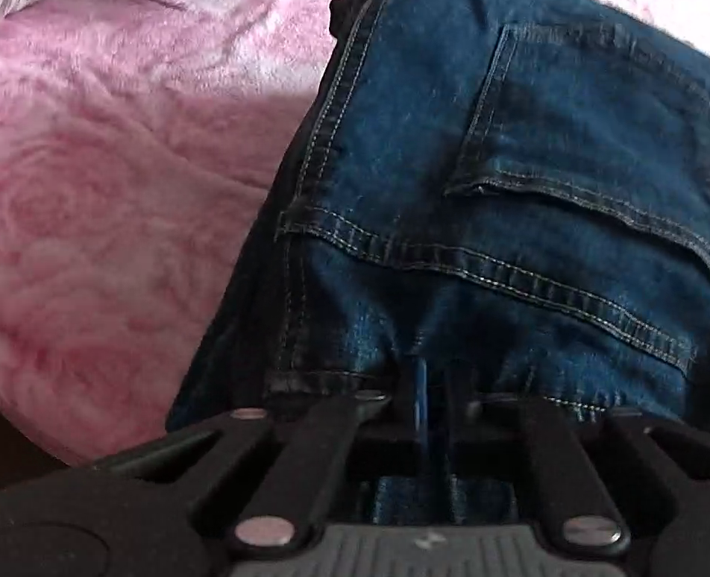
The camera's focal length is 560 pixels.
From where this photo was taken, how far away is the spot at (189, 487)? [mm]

~73 millimetres

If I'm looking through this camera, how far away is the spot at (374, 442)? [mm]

~99 millimetres

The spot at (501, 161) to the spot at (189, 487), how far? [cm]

~15.1 centimetres

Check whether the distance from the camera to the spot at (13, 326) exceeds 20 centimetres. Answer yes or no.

yes

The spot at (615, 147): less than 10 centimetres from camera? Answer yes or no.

no

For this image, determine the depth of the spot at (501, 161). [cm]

~18.4 centimetres

